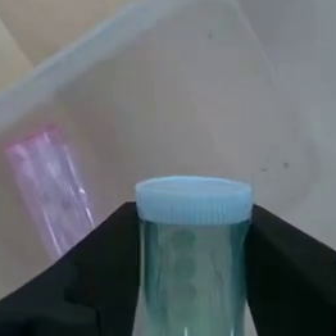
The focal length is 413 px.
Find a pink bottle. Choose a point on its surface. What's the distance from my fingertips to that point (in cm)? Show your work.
Where the fingertips would meet: at (195, 217), depth ≈ 10.9 cm
Pink bottle: at (50, 189), depth ≈ 17.2 cm
Forward = object depth - fingertip depth = 17.2 - 10.9 = 6.3 cm
Right of the fingertips ≈ -5.4 cm
Down from the fingertips ≈ -0.1 cm
Distance = √(forward² + right² + down²) = √(6.3² + (-5.4)² + (-0.1)²) = 8.3 cm
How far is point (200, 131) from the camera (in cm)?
18.7
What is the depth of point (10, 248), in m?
0.169
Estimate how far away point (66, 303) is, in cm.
5.6
